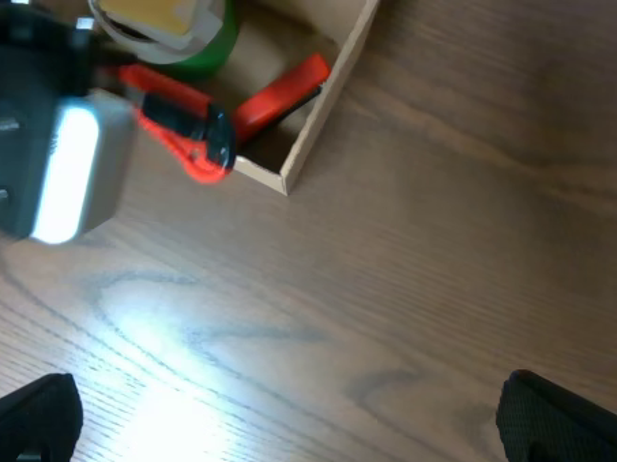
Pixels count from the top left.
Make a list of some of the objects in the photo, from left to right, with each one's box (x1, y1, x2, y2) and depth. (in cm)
1. cardboard box: [44, 0, 380, 195], 36.2 cm
2. green tape roll: [151, 0, 238, 82], 33.6 cm

